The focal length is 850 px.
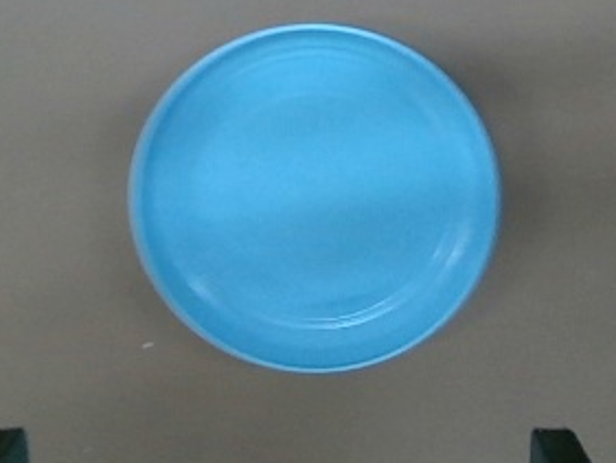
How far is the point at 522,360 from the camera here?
0.517 metres

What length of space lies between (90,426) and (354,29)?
0.958 feet

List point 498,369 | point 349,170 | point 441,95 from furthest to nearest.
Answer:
1. point 498,369
2. point 349,170
3. point 441,95

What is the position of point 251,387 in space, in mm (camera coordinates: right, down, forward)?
(-34, 92, 527)

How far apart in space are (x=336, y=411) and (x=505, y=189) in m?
0.170

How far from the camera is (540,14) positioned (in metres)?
0.447

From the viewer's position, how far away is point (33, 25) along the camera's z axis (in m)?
0.455

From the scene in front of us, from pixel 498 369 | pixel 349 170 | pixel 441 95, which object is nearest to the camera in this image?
pixel 441 95

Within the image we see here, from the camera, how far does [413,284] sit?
0.489 meters

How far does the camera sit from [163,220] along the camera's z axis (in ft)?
1.555

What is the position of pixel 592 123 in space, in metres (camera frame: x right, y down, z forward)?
(0.160, -0.060, 0.467)

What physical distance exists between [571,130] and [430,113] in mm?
82

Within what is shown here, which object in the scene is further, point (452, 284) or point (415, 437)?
point (415, 437)

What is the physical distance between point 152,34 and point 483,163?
0.192 metres

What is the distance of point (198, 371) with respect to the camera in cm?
52.4

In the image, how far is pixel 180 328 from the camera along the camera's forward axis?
0.515 metres

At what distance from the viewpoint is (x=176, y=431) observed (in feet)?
1.767

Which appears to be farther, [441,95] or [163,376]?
[163,376]

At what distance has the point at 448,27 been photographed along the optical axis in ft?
1.478

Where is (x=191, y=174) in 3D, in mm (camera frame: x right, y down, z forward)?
(-64, -32, 472)

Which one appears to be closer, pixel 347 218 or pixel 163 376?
pixel 347 218

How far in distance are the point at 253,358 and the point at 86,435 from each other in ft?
0.411

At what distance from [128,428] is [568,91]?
0.330 metres
